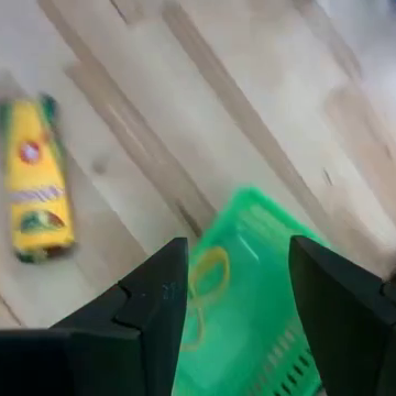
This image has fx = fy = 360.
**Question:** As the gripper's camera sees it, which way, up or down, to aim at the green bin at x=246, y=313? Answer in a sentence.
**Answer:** In the gripper's camera frame, the direction toward the green bin at x=246, y=313 is down.

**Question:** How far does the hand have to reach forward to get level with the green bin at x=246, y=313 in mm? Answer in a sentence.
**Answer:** Only counting the approach direction, the green bin at x=246, y=313 is forward of the fingertip plane by 126 millimeters.

